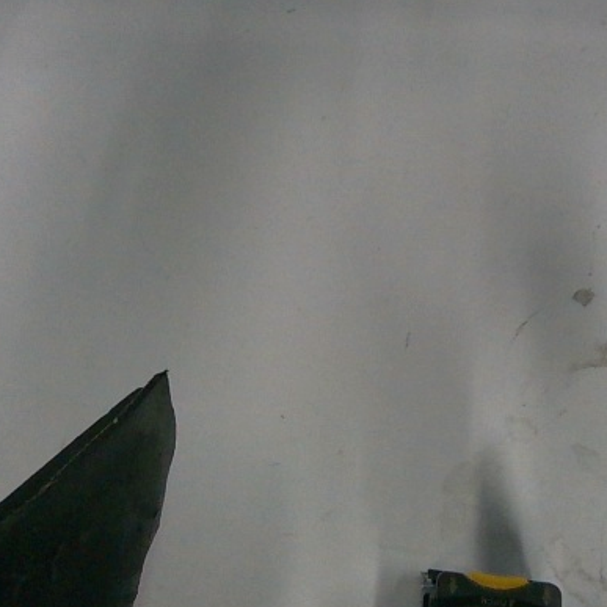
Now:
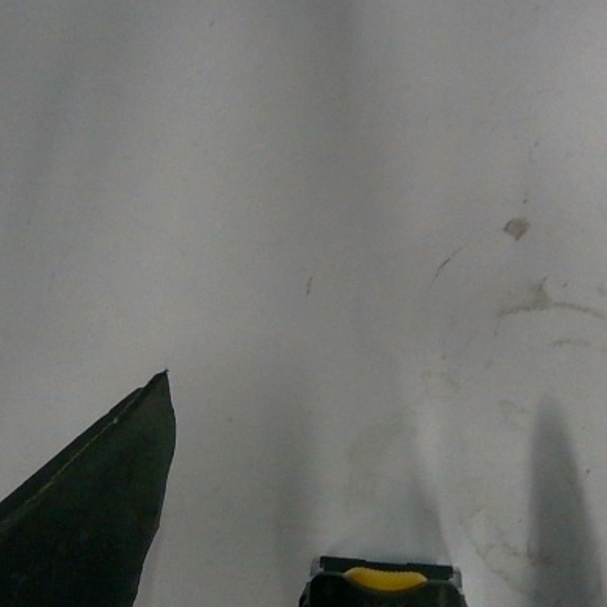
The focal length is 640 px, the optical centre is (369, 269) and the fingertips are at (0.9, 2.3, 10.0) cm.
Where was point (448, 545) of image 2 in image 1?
[530, 569]
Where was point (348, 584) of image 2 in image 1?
[468, 581]
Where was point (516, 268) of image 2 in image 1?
[584, 331]
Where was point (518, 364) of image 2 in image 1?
[588, 413]
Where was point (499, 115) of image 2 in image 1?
[565, 202]
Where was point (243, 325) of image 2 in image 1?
[350, 372]
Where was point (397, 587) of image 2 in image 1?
[507, 586]
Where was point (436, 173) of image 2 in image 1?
[513, 249]
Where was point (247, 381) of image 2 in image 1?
[353, 420]
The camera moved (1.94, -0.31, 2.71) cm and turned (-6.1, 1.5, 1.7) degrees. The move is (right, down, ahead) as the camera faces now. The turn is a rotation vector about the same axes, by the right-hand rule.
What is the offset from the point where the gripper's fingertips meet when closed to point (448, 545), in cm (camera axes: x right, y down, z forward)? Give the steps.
Same point in image 1: (530, 569)
Lens distortion: small
Corrected for the turn = (530, 569) rotated by (6.1, -1.5, -1.7) degrees = (513, 484)
Disparity in x = 513 - 448 = 65 px
Pixels from centre = 513 - 369 = 144 px
Depth = (focal length · move right - pixels from centre · move ahead) / disparity = (640 · 1.94 - 144 · 2.71) / 65 = (1241.6 - 390.24) / 65 = 851.36 / 65 = 13.1 cm
Right of the camera = (x - centre x) · depth / focal length = (448 - 369) · 13.1 / 640 = 1.6 cm
Down from the camera = (y - centre y) · depth / focal length = (545 - 269) · 13.1 / 640 = 5.6 cm
Offset = (right, down, depth) - fingertips = (1.6, 5.6, 13.1) - (0.9, 2.3, 10.0) = (0.7, 3.3, 3.1) cm
Would the fingertips close on that exact spot? no
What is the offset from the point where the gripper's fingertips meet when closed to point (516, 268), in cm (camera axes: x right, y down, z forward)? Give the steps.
Same point in image 1: (584, 331)
Lens distortion: small
Corrected for the turn = (584, 331) rotated by (6.1, -1.5, -1.7) degrees = (565, 256)
Disparity in x = 565 - 516 = 49 px
Pixels from centre = 565 - 369 = 196 px
Depth = (focal length · move right - pixels from centre · move ahead) / disparity = (640 · 1.94 - 196 · 2.71) / 49 = (1241.6 - 531.16) / 49 = 710.44 / 49 = 14.5 cm
Right of the camera = (x - centre x) · depth / focal length = (516 - 369) · 14.5 / 640 = 3.3 cm
Down from the camera = (y - centre y) · depth / focal length = (268 - 269) · 14.5 / 640 = 0.0 cm
Offset = (right, down, depth) - fingertips = (3.3, 0.0, 14.5) - (0.9, 2.3, 10.0) = (2.4, -2.3, 4.5) cm
Would the fingertips close on that exact spot? no
